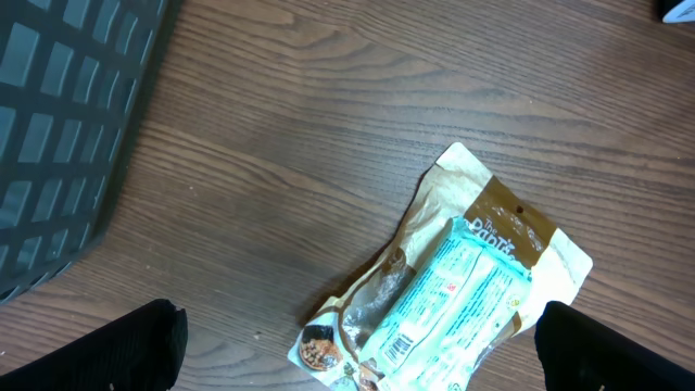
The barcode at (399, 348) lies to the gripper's right.
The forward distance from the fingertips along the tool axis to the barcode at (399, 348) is 11.0 centimetres.
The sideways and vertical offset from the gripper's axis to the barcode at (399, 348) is 3.7 centimetres to the right and 13.9 centimetres down.
